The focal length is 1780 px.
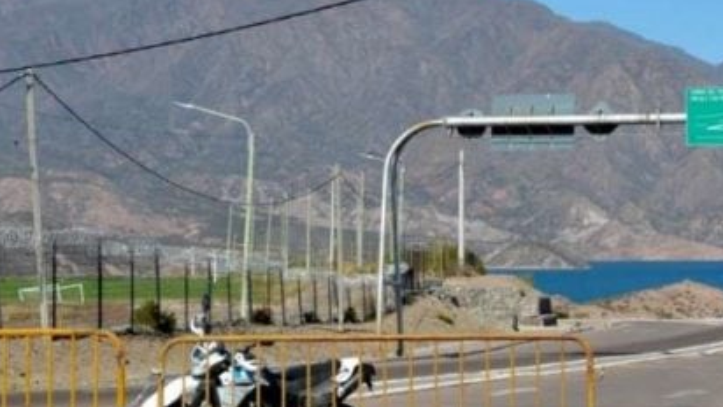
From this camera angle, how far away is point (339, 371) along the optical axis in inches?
620

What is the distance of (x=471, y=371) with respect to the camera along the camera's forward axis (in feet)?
112

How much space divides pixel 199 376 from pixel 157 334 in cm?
2564

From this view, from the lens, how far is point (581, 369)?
110 ft

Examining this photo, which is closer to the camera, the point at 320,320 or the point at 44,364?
the point at 44,364

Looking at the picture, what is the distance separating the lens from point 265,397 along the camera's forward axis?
15.6 metres

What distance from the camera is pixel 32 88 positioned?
114 feet

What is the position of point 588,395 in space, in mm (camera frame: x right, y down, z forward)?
(1499, 1270, 11657)

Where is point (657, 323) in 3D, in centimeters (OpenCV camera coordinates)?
(1137, 463, 6780)

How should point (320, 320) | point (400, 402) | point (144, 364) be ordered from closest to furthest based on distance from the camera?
point (400, 402), point (144, 364), point (320, 320)

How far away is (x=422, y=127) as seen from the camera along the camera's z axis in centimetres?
3851

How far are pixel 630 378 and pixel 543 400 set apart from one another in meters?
7.36

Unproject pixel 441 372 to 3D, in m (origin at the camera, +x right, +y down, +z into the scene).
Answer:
(1.44, 3.05, 31.98)

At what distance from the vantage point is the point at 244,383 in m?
15.6

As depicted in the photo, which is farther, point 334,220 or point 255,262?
point 255,262

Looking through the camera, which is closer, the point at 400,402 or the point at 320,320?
the point at 400,402

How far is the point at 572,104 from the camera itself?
132 feet

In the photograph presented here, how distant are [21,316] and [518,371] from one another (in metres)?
21.1

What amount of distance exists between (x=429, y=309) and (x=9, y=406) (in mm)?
33375

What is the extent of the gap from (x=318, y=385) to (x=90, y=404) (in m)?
10.5

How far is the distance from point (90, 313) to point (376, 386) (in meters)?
28.0

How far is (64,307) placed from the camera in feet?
182

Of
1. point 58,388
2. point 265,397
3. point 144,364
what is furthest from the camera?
point 144,364
